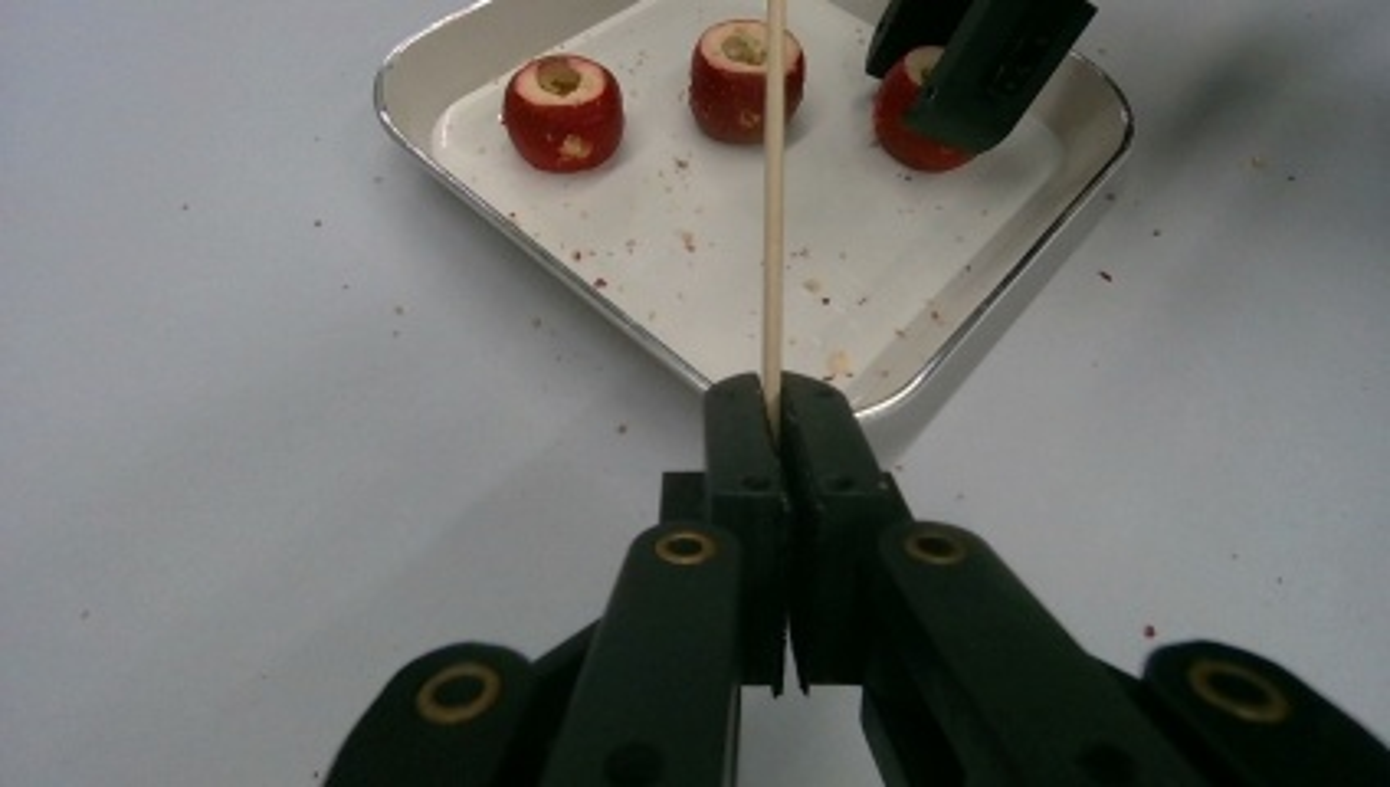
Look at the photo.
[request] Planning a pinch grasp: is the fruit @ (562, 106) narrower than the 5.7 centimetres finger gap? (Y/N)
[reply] Y
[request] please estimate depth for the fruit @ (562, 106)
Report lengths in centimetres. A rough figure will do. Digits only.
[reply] 16
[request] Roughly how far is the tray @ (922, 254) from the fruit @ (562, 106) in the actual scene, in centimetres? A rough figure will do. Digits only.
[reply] 9
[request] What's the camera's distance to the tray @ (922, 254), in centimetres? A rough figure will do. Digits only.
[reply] 17
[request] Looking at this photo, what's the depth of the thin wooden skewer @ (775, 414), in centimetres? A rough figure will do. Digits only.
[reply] 9
